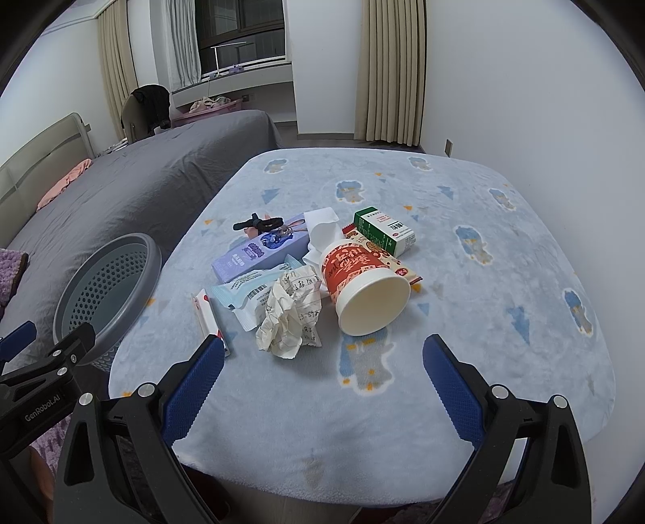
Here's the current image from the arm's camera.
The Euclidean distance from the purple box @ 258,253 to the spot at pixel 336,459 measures 22.7 cm.
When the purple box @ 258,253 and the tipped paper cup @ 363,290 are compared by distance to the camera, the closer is the tipped paper cup.
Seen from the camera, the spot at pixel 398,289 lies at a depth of 21.7 cm.
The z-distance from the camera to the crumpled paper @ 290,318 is 18.8 cm.
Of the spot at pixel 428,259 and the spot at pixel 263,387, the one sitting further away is the spot at pixel 428,259.
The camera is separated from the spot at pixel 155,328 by 24.6 cm.
